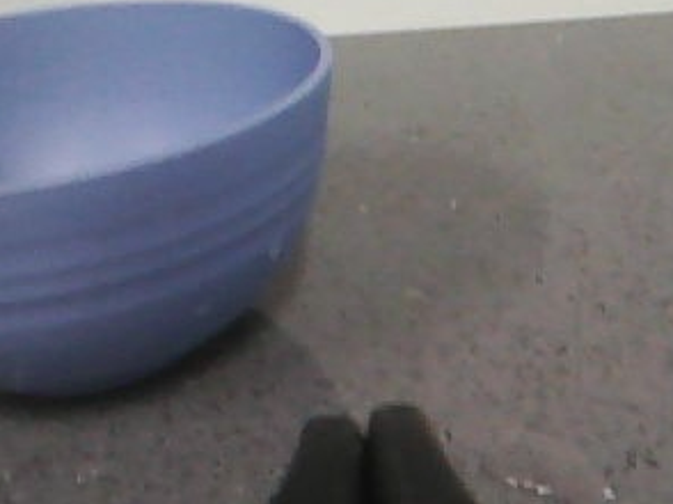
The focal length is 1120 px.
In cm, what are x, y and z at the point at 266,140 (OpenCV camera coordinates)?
(-1.6, -2.5, 25.0)

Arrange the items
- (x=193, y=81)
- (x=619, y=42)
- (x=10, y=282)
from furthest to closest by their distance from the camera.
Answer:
(x=619, y=42) > (x=193, y=81) > (x=10, y=282)

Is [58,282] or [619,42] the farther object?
[619,42]

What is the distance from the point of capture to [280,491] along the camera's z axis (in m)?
0.10

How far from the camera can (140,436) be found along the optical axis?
274 mm

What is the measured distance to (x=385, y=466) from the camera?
10.0cm

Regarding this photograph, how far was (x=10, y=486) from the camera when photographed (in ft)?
0.86

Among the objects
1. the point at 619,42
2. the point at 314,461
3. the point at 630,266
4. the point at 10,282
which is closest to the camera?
the point at 314,461

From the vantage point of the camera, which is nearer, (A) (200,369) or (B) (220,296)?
(B) (220,296)

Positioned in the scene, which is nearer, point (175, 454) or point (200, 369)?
point (175, 454)

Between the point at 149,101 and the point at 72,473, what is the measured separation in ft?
0.46

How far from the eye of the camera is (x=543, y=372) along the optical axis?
0.28m

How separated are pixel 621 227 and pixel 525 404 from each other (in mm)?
101

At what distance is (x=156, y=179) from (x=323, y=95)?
0.06 metres

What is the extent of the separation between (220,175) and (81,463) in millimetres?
78

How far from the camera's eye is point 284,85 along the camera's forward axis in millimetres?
325

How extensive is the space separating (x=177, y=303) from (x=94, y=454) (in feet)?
0.15

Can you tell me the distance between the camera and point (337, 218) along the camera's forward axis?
0.38m

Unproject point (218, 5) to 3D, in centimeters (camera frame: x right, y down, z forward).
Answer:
(-3.6, -7.6, 34.3)

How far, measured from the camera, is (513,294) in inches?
12.52

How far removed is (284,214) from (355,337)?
0.05 meters

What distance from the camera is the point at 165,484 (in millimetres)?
257

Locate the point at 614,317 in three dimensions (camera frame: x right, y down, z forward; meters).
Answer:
(0.075, 0.018, 0.303)
